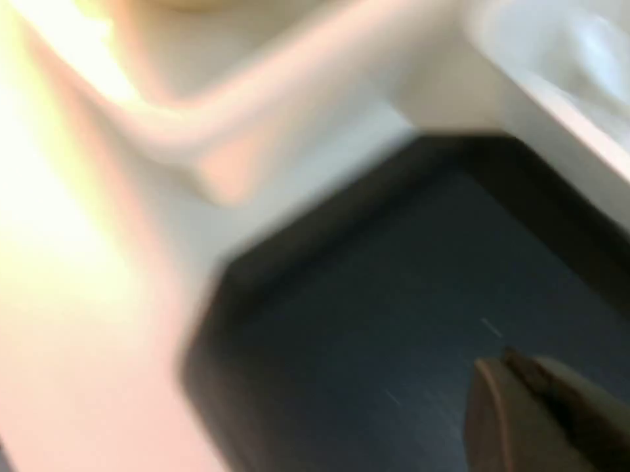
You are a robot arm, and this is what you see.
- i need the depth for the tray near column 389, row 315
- roughly 16.3 in
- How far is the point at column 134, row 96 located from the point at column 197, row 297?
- roughly 6.3 in
